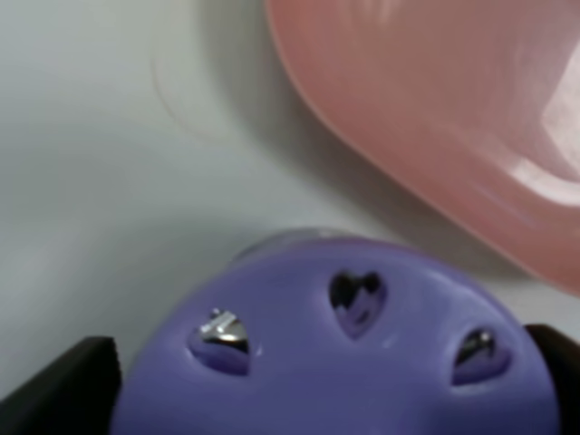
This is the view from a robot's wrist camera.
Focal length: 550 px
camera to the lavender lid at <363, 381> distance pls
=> Approx. 0.082 metres.
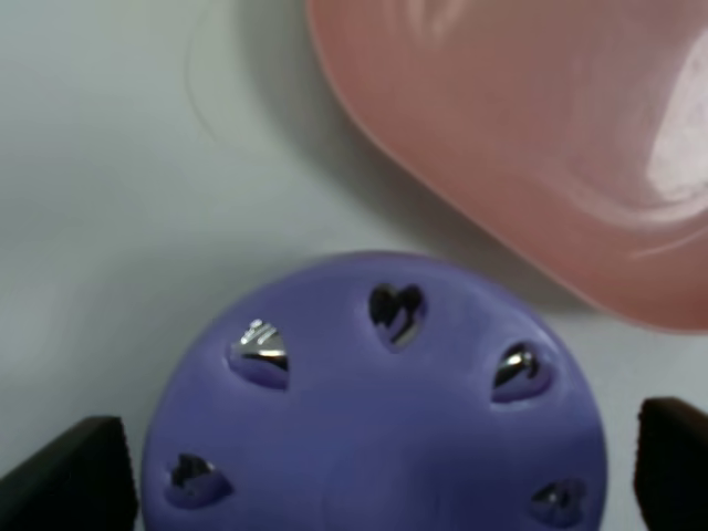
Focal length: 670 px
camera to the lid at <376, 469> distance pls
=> Approx. 0.101 metres.
